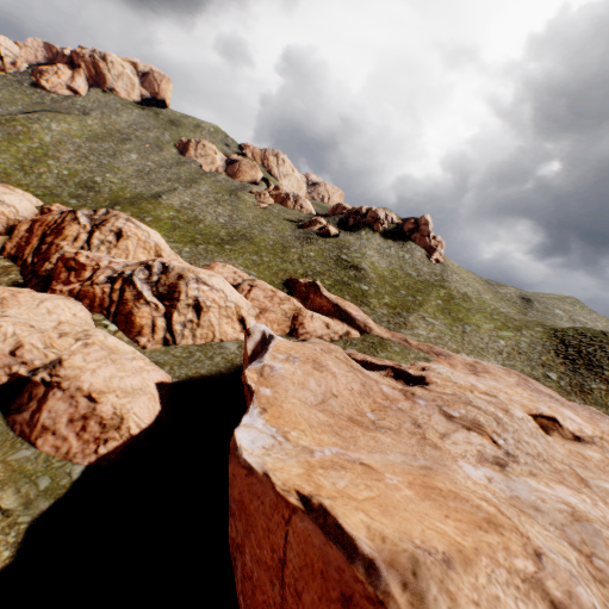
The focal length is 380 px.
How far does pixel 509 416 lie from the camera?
72.6ft

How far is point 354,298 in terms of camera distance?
53379 millimetres

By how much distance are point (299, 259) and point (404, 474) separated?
53283mm

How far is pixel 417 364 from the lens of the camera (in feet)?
122

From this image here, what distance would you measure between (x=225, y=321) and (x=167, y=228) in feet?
113

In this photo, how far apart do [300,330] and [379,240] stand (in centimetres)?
4379

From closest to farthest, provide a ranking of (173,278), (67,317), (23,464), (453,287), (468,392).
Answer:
(23,464) < (468,392) < (67,317) < (173,278) < (453,287)

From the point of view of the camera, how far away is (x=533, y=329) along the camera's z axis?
5517 cm

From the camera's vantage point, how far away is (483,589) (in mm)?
8989

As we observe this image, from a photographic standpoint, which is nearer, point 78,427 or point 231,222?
point 78,427

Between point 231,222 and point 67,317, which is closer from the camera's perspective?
point 67,317

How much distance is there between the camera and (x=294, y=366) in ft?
76.0

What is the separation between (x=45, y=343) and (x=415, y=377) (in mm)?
25708

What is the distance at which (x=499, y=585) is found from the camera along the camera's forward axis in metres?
9.37

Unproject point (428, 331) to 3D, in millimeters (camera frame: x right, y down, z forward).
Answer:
(15576, 3431, 46641)

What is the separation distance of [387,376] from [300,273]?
3222 centimetres

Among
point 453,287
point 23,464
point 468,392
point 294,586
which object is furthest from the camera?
point 453,287

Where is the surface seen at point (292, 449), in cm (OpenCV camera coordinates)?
(-41, 563, 1491)

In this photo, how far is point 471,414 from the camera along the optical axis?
21.3 m

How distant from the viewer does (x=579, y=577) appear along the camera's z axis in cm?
1101

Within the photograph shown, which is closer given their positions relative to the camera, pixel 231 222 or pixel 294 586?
pixel 294 586

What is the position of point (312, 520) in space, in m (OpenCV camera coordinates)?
(0.26, 5.68, 10.12)

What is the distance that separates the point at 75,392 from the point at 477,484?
887 inches
